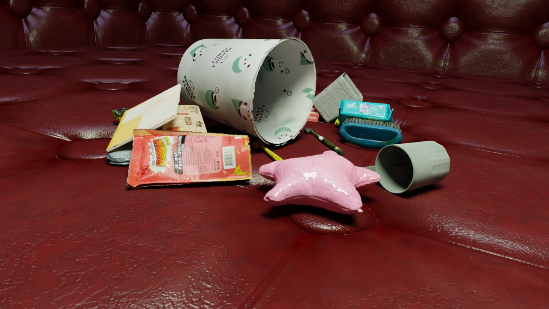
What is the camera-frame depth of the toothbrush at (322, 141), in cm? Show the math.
Edge pixels: (304, 128), (343, 153)
Real size across the view ≈ 10.9 cm
Apparent size = √((343 − 304)² + (153 − 128)²) = 46 px
Focal length ≈ 390 px
Depth = focal length × real size / apparent size = 390 × 10.9 / 46 = 92.4 cm
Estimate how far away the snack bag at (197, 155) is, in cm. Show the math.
Edge pixels: (130, 158), (251, 158)
Real size across the view ≈ 21.0 cm
Apparent size = 251 − 130 = 121 px
Depth = focal length × real size / apparent size = 390 × 21.0 / 121 = 67.7 cm
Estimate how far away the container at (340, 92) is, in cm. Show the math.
Edge pixels: (318, 112), (355, 85)
Real size across the view ≈ 12.9 cm
Apparent size = √((355 − 318)² + (112 − 85)²) = 46 px
Depth = focal length × real size / apparent size = 390 × 12.9 / 46 = 109.4 cm
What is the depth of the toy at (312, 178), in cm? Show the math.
Edge pixels: (260, 167), (379, 180)
Real size across the view ≈ 18.4 cm
Apparent size = √((379 − 260)² + (180 − 167)²) = 120 px
Depth = focal length × real size / apparent size = 390 × 18.4 / 120 = 59.8 cm
